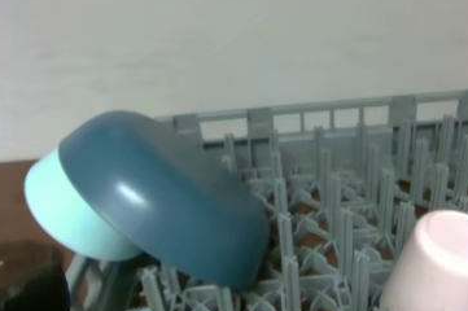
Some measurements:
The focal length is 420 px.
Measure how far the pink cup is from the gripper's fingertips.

21.3 cm

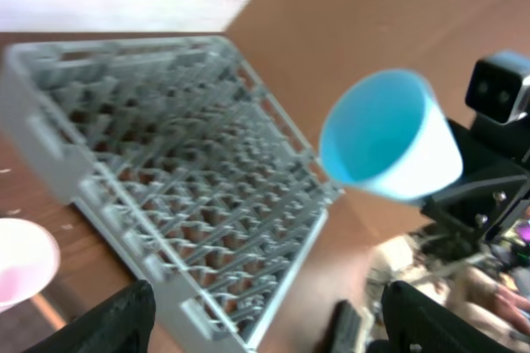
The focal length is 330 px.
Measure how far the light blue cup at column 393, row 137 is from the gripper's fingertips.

15.5 cm

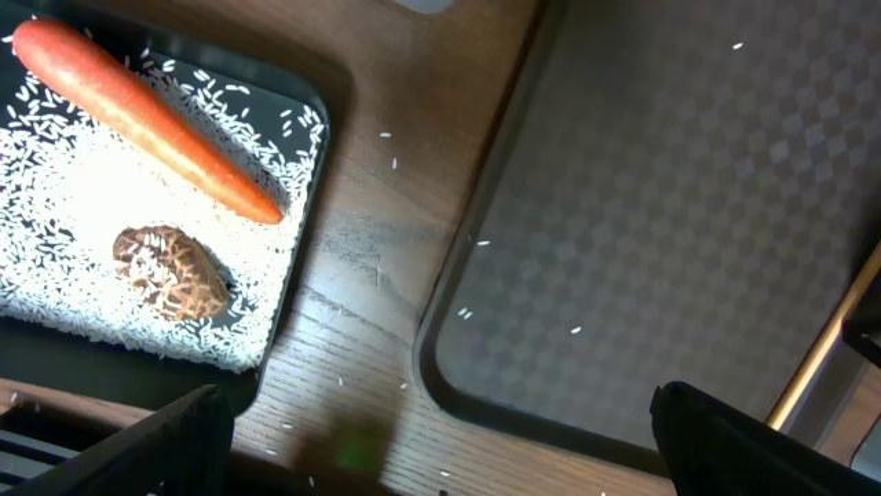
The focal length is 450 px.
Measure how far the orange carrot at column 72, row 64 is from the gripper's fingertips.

23.7 cm

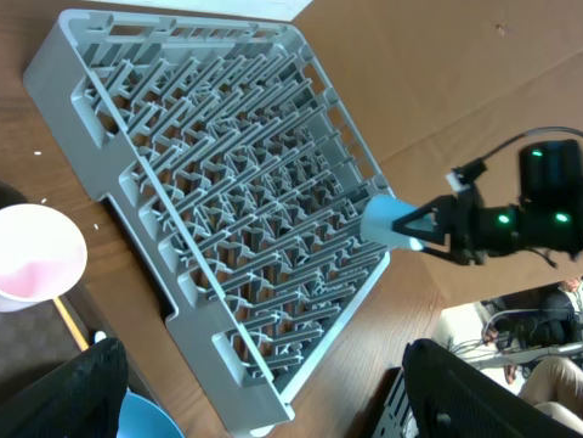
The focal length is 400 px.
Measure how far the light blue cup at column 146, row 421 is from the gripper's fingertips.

31.5 cm

